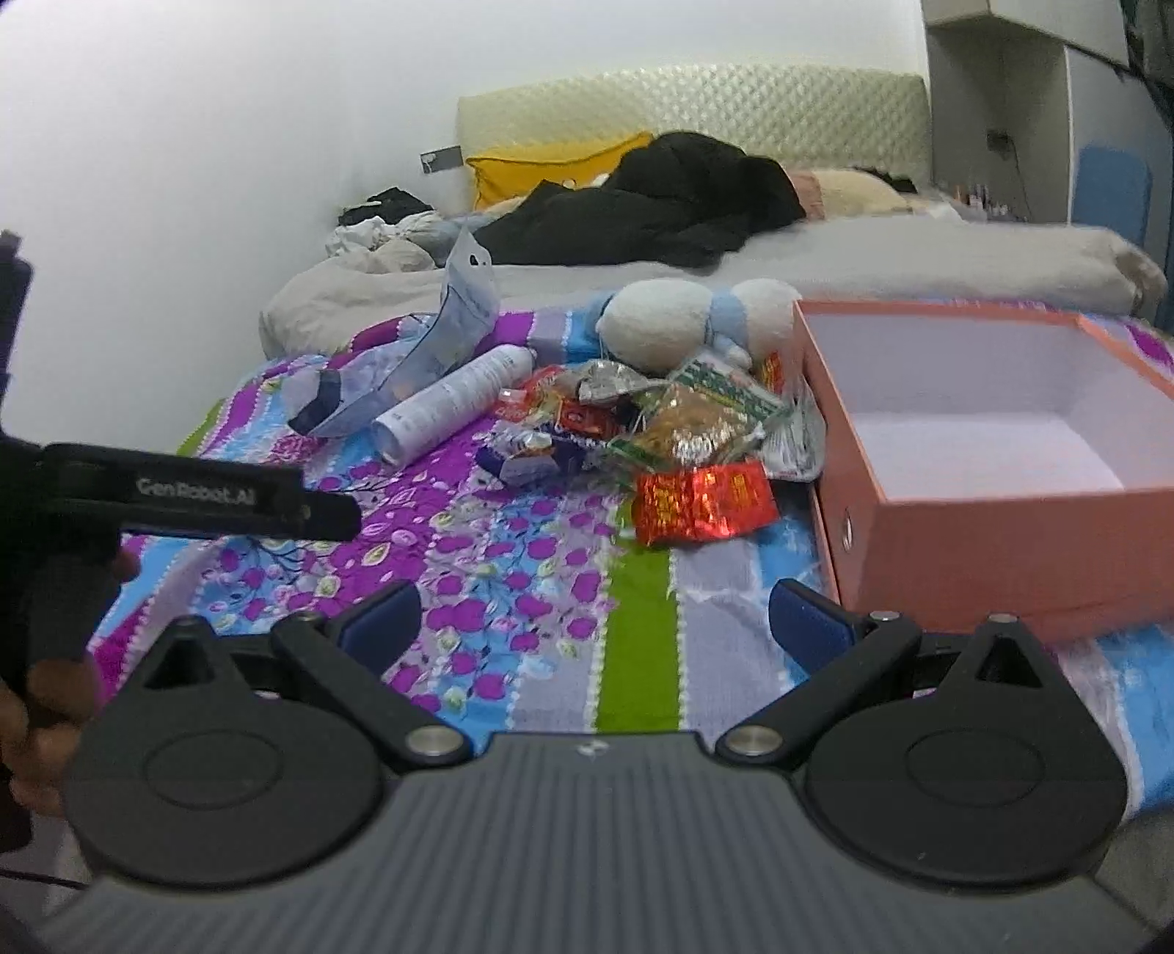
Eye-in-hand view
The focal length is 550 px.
[request] Please tell me how long the orange-red snack packet seen at <723, 501> is. Give it in centimeters.
[reply] 10.3
[request] To grasp the orange-red snack packet seen at <723, 501>, what opening width is needed (centimeters)?
[reply] 5.3
[request] Find the depth of the orange-red snack packet seen at <723, 501>. Give it in centimeters.
[reply] 38.9
[request] Find the distance between the pink-rimmed box and the camera. Give it in centimeters.
[reply] 39.7
